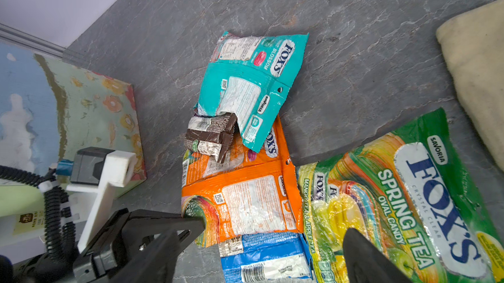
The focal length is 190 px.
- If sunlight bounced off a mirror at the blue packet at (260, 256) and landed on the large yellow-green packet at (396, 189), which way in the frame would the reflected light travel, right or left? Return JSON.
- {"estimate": "right"}
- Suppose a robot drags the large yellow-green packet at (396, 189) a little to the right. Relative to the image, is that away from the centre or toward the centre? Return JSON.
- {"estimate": "away from the centre"}
